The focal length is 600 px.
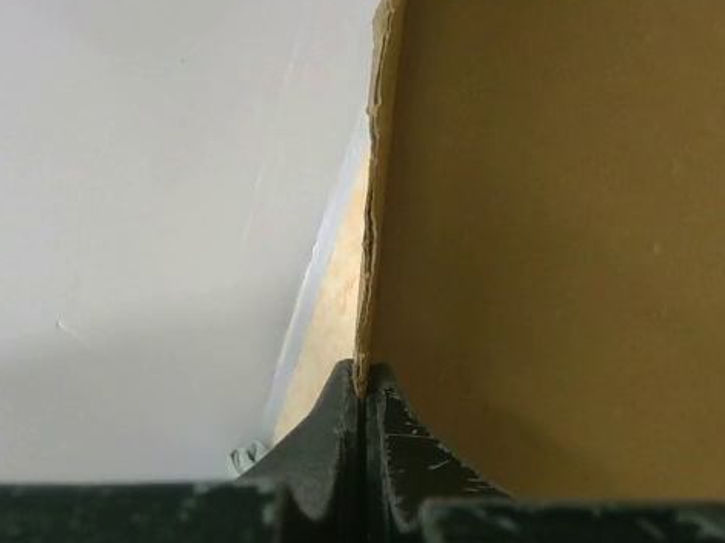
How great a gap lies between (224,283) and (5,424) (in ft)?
0.925

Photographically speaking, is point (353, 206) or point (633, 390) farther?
point (353, 206)

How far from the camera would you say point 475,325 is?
0.179 meters

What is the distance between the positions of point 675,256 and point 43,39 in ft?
1.705

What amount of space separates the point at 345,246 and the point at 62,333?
0.310m

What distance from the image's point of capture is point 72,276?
0.603 metres

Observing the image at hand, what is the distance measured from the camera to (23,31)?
0.502 meters

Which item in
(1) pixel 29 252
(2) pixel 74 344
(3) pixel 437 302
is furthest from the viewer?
(2) pixel 74 344

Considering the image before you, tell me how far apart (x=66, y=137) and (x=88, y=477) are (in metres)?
0.410

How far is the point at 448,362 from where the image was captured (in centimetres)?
17.6

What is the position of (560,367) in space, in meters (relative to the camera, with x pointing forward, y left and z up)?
(0.187, -0.062, -0.030)

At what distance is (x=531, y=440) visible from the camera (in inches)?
7.22

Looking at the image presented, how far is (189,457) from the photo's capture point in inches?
29.75

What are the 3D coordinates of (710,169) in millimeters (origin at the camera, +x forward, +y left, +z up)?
(202, -118, 34)

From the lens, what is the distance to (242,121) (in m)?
0.600

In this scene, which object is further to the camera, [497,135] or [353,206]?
[353,206]

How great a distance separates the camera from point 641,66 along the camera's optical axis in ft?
0.640

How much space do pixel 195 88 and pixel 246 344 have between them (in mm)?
296

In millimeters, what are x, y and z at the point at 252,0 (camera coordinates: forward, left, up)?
(556, 100, 246)

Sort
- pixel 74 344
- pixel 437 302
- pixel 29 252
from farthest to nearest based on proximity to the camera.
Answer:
pixel 74 344, pixel 29 252, pixel 437 302

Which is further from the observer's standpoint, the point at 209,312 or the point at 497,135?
the point at 209,312

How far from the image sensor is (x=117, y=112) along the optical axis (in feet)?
1.819

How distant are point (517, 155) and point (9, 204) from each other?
0.524m
